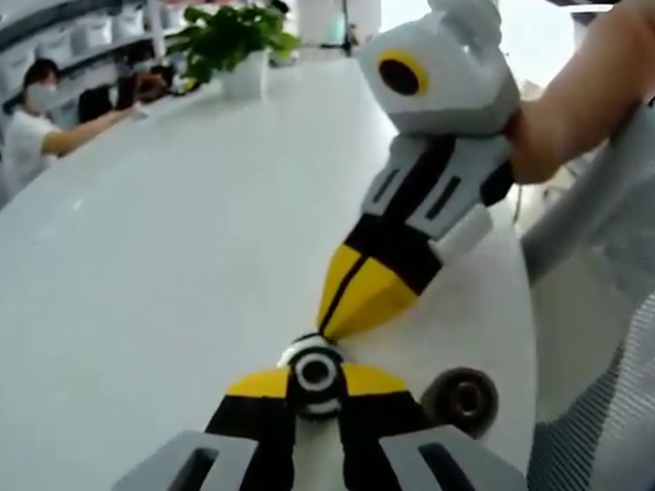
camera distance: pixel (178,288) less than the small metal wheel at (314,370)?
no

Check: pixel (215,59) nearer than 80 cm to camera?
yes

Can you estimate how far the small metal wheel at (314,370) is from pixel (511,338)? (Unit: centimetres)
Around 13.3 cm, point to point.

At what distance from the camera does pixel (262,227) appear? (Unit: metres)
Somewhere near 0.233 m.

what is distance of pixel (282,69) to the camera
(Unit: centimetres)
Its depth is about 109.1 cm.

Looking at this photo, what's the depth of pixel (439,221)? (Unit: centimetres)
Maybe 11.2 cm.

